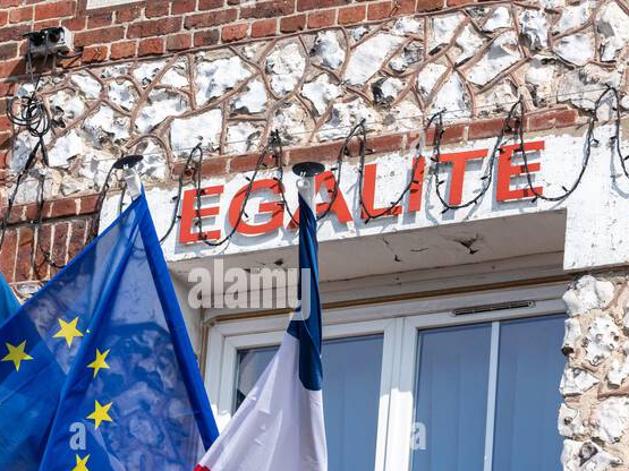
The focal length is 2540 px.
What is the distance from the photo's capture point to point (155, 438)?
9853 millimetres

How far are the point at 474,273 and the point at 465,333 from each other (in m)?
0.28

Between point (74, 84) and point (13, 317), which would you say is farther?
point (74, 84)

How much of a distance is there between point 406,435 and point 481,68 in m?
1.65

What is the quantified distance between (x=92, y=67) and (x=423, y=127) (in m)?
1.76

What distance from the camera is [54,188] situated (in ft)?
38.6

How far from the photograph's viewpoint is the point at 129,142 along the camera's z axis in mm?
11714

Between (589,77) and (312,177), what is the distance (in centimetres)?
133

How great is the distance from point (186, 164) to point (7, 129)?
1.00 metres

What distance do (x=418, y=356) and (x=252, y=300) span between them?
821mm

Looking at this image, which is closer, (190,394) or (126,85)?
(190,394)

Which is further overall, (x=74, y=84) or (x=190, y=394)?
(x=74, y=84)

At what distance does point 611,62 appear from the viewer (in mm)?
10937

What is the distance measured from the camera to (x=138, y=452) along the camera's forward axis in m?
9.79

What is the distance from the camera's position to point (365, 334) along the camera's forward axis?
11337mm

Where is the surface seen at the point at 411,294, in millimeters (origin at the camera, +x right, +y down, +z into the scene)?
(433, 264, 11287)

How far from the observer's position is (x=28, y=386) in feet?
32.9

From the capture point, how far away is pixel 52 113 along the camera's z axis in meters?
11.9

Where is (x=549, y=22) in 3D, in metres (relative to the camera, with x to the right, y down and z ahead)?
(1.02, -0.93, 11.16)

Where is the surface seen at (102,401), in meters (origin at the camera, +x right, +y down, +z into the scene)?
(-0.82, 0.64, 9.81)

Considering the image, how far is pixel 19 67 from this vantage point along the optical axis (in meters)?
12.1
